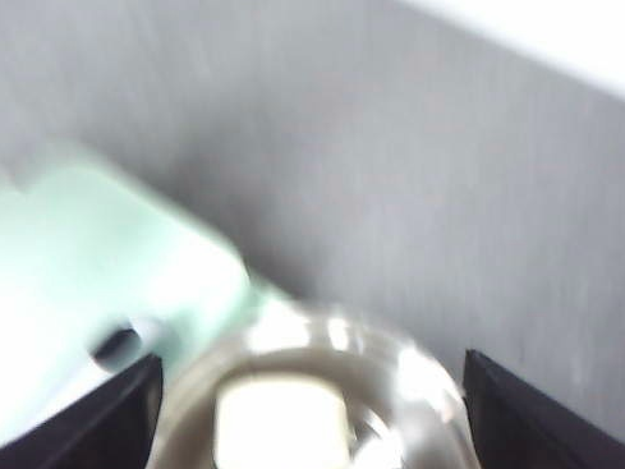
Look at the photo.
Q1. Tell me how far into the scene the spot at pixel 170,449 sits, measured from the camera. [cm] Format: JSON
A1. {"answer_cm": 25.8}

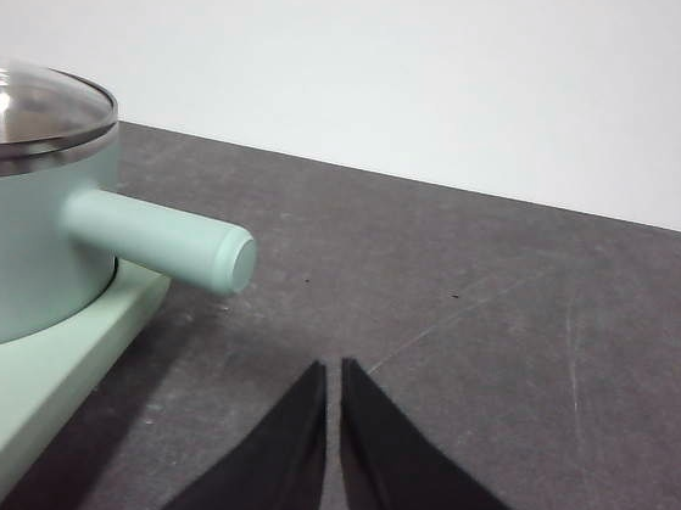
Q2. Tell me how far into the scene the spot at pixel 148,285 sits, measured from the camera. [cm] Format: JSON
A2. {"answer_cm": 30.9}

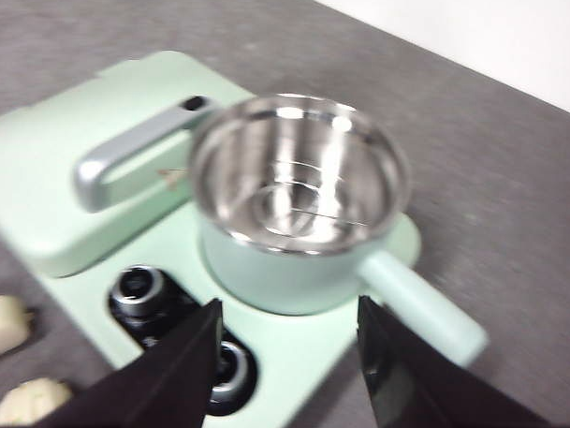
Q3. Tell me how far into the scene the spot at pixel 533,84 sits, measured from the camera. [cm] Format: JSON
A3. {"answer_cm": 62.0}

